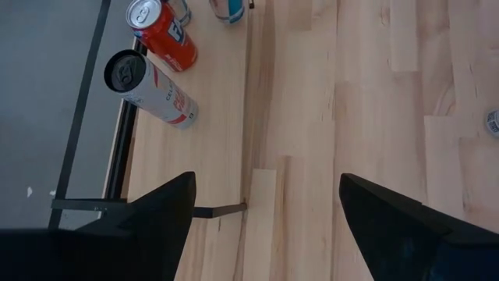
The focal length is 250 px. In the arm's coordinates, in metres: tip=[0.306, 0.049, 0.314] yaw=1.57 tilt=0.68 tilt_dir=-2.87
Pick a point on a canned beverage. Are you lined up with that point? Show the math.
Canned beverage: pixel (134, 78)
Where the gripper would land if lowered vertically: (300, 212)
Error right in the image ≈ -0.173 m
Error up in the image ≈ 0.145 m
Image right, in the arm's axes = (cos(yaw), sin(yaw)) = (cos(1.57), sin(1.57)) = (0.001, 1.000)
Image up, in the arm's axes = (-sin(yaw), cos(yaw)) = (-1.000, 0.001)
Move = error right · image right + error up · image up = -0.173 · (0.001, 1.000) + 0.145 · (-1.000, 0.001) = (-0.145, -0.173) m
Goal = tip + move = (0.306, 0.049) + (-0.145, -0.173) = (0.161, -0.124) m
Distance to move = √((-0.145)² + (-0.173)²) = 0.226 m
Lined up (within 0.02 m)? 0.226 ≥ 0.02, so no
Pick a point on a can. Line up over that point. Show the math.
Can: pixel (160, 32)
Where the gripper would land if lowered vertically: (300, 212)
Error right in the image ≈ -0.176 m
Error up in the image ≈ 0.245 m
Image right, in the arm's axes = (cos(yaw), sin(yaw)) = (cos(1.57), sin(1.57)) = (0.001, 1.000)
Image up, in the arm's axes = (-sin(yaw), cos(yaw)) = (-1.000, 0.001)
Move = error right · image right + error up · image up = -0.176 · (0.001, 1.000) + 0.245 · (-1.000, 0.001) = (-0.245, -0.176) m
Goal = tip + move = (0.306, 0.049) + (-0.245, -0.176) = (0.061, -0.127) m
Distance to move = √((-0.245)² + (-0.176)²) = 0.302 m
Lined up before the move (within 0.02 m)? 0.302 ≥ 0.02, so no
